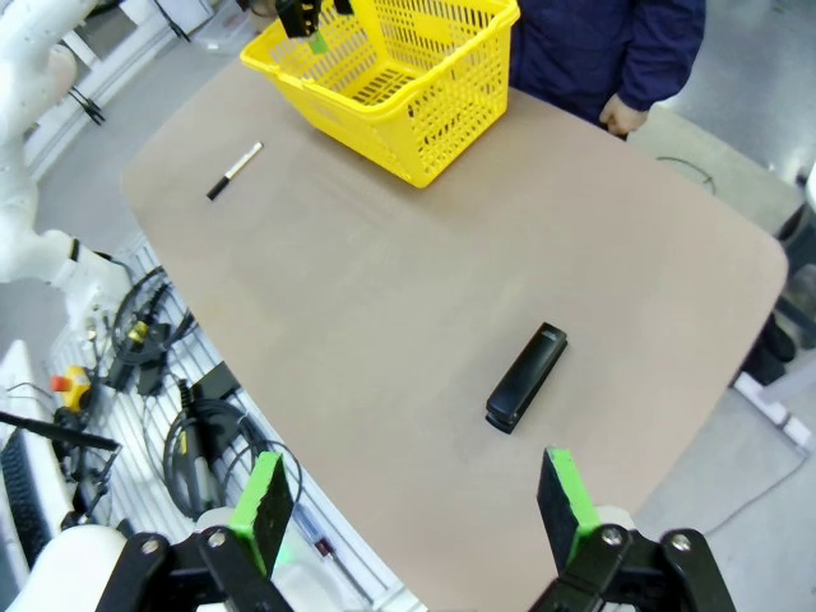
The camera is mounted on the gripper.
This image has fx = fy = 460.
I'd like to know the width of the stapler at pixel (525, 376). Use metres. I'd put it at 0.033 m.
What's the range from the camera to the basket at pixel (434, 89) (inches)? I'd estimate 18.9 in.
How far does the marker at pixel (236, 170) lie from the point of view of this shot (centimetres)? Looks like 83.2 cm.
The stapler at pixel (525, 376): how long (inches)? It's 4.6 in long.
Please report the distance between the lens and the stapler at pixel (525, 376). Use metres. Somewhere near 0.439 m.
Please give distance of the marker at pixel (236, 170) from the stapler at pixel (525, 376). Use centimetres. approx 68.3 cm
